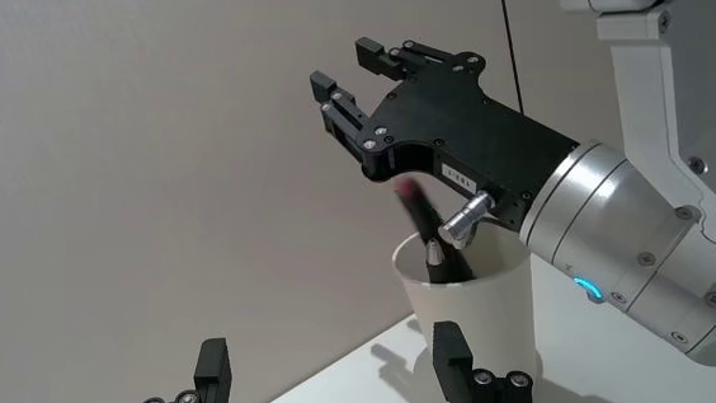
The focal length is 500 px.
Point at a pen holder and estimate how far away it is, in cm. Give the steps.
Location: (491, 305)
Endpoints: (415, 309), (532, 299)
Size in the image = √((532 − 415)² + (309 − 299)²) = 117 px
True size ≈ 7.2 cm
Distance from the camera = focal length × true size / size in the image = 500 × 7.2 / 117 = 30.8 cm
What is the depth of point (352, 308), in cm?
44.5
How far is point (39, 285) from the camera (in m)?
0.332
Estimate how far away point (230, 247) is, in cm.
38.9
